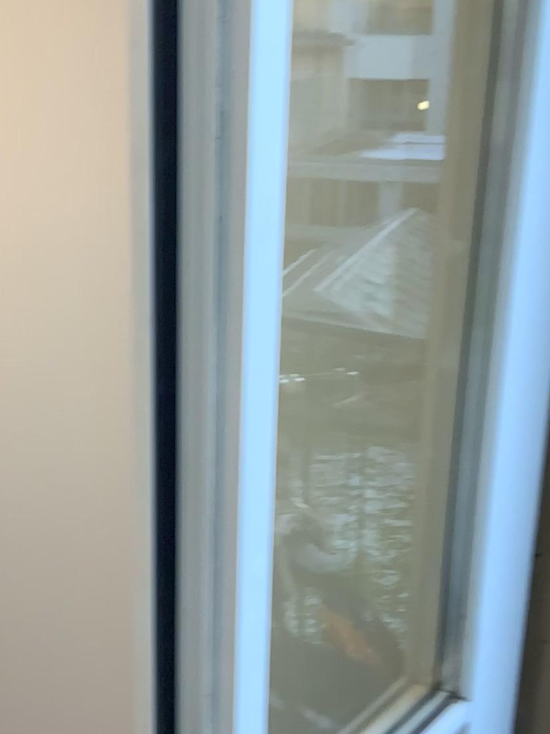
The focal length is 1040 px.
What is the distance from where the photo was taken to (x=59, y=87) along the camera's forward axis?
1636 millimetres

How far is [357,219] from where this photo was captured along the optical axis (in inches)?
52.1

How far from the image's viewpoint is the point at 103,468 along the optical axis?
1772 mm

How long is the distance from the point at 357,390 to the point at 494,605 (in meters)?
0.34

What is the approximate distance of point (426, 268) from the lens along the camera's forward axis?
46.4 inches

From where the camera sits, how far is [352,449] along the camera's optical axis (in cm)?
141

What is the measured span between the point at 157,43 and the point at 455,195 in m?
0.44

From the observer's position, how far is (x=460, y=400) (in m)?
1.05

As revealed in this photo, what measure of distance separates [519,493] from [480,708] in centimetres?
26

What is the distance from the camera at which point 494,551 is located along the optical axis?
3.76ft

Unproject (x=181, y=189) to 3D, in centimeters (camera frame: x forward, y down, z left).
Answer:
(64, -11, 6)

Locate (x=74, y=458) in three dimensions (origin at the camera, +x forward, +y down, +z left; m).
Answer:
(1.82, 0.16, 0.35)

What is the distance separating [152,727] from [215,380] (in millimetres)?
279

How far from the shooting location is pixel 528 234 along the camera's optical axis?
0.97m

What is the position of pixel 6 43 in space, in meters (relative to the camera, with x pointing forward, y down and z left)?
(1.69, -0.53, 0.44)

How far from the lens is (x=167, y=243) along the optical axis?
649 mm
